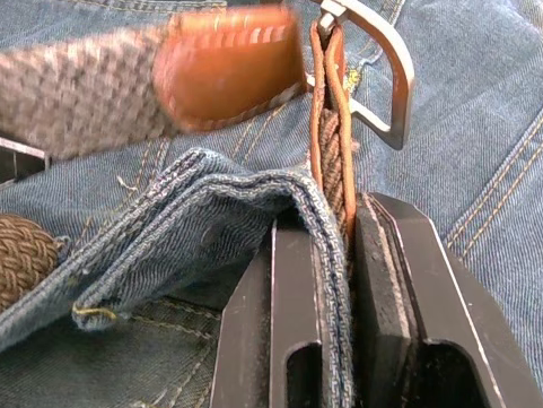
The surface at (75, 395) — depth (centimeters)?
10.4 centimeters
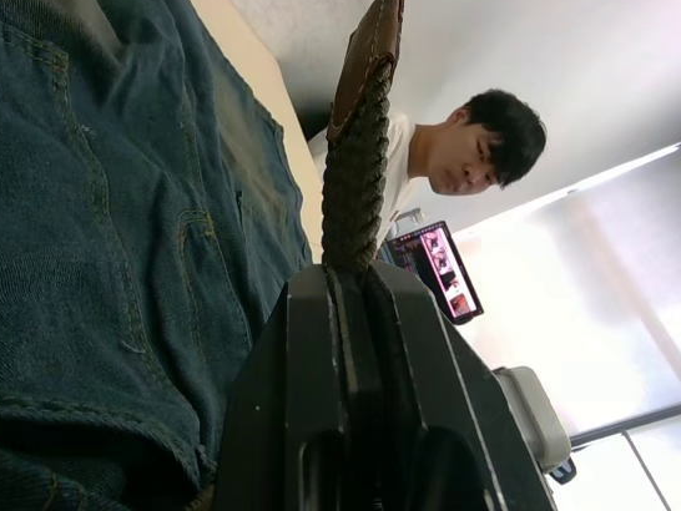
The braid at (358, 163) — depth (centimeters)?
8.9 centimeters
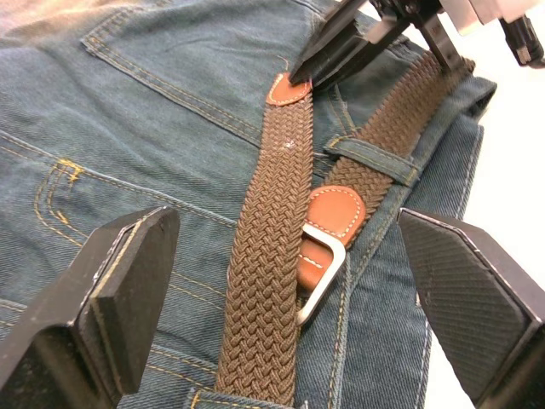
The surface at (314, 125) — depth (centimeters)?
21.5 centimeters
